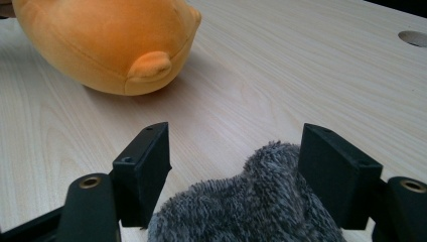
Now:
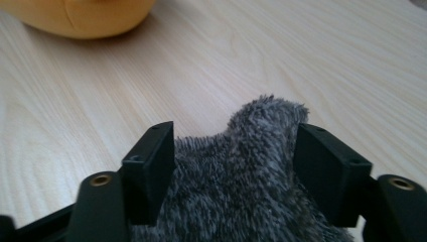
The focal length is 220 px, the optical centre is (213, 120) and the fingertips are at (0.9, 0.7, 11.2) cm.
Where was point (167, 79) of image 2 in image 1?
[188, 128]
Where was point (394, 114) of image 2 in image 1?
[399, 146]
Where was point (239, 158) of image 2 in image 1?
[254, 197]
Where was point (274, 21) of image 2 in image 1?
[278, 69]
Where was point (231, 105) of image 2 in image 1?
[245, 148]
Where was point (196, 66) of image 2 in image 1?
[213, 114]
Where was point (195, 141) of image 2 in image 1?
[217, 183]
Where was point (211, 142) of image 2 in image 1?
[231, 183]
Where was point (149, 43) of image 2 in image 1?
[172, 99]
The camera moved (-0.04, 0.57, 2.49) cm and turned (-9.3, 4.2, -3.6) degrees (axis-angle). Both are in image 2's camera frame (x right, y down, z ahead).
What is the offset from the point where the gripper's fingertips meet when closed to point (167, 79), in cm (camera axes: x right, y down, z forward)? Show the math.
Same point in image 1: (188, 128)
Lens distortion: small
Without the rotation = (188, 128) rotated by (9.3, -4.2, 3.6) degrees = (172, 90)
Shift in y = 90 − 79 = 11 px
Pixels from centre = 90 − 120 = -30 px
Depth = (focal length × move down − pixels from centre × move ahead) ÷ shift = (220 × 0.57 − (-30) × 2.49) ÷ 11 = (125.4 − (-74.7)) ÷ 11 = 200.1 ÷ 11 = 18.2 cm
Right of the camera = (x − centre x) × depth ÷ focal length = (167 − 213) × 18.2 ÷ 220 = -3.8 cm
Down from the camera = (y − centre y) × depth ÷ focal length = (79 − 120) × 18.2 ÷ 220 = -3.4 cm
Offset = (right, down, depth) − fingertips = (-3.8, -3.4, 18.2) − (0.9, 0.7, 11.2) = (-4.7, -4.1, 7.0) cm
Between the fingers? no
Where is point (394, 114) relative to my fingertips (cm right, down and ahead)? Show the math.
Same point in image 1: (399, 146)
Lens distortion: small
Without the rotation = (399, 146) rotated by (9.3, -4.2, 3.6) degrees = (371, 120)
Shift in x = 371 − 394 = -23 px
Pixels from centre = 371 − 213 = 158 px
Depth = (focal length × move right − pixels from centre × move ahead) ÷ shift = (220 × (-0.04) − 158 × 2.49) ÷ (-23) = (-8.8 − 393.42) ÷ (-23) = -402.22 ÷ (-23) = 17.5 cm
Right of the camera ≈ 14.6 cm
Down from the camera ≈ -0.5 cm
Offset = (right, down, depth) − fingertips = (14.6, -0.5, 17.5) − (0.9, 0.7, 11.2) = (13.7, -1.2, 6.3) cm
Between the fingers? no
